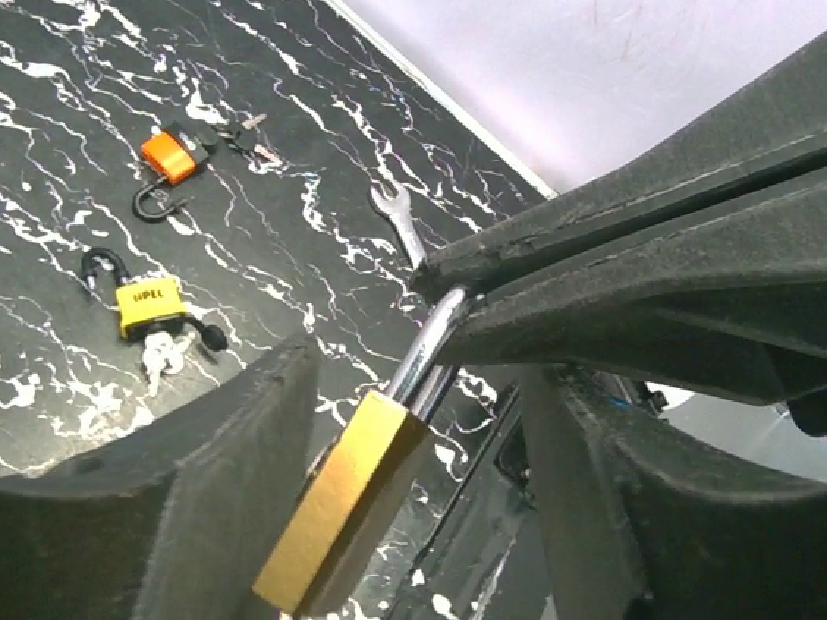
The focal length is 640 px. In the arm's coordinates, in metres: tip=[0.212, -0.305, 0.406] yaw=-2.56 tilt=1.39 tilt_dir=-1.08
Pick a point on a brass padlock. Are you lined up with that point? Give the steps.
Brass padlock: at (357, 488)
Spot straight below the gripper: (415, 349)
Error right in the picture ≈ -0.021 m
Error up in the picture ≈ -0.037 m
Picture right, in the arm's axes = (cos(yaw), sin(yaw)) = (cos(-2.56), sin(-2.56)) = (-0.836, -0.549)
Picture up, in the arm's axes = (-sin(yaw), cos(yaw)) = (0.549, -0.836)
Move = error right * picture right + error up * picture up = -0.021 * (-0.836, -0.549) + (-0.037) * (0.549, -0.836) = (-0.003, 0.042) m
New position = tip + move = (0.212, -0.305) + (-0.003, 0.042) = (0.209, -0.263) m
Length of the move = sqrt((-0.003)^2 + 0.042^2) = 0.042 m
Lined up (within 0.02 m)? 0.042 >= 0.02, so no
